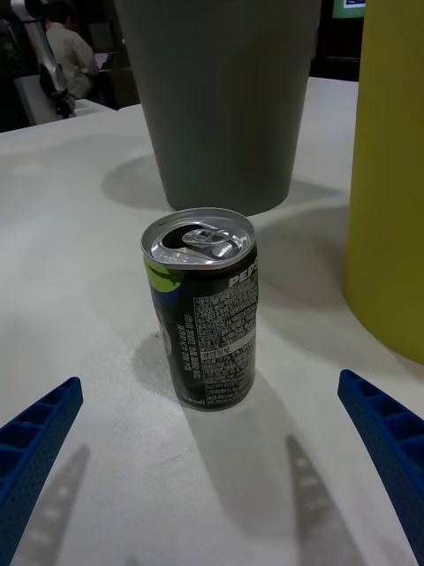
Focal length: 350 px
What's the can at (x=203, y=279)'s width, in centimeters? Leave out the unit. 4.9
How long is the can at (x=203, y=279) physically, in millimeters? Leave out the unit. 111
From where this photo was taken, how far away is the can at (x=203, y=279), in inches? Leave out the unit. 5.5
